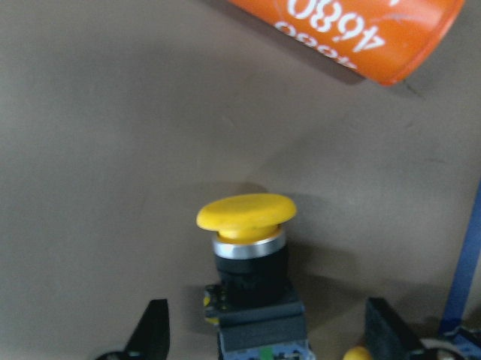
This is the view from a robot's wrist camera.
1. The yellow-capped button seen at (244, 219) stays put; if you carried the orange cylinder there, would you move it right or left across the image?
Left
2. Against the orange cylinder, is the yellow-capped button down or up in the picture?
Down
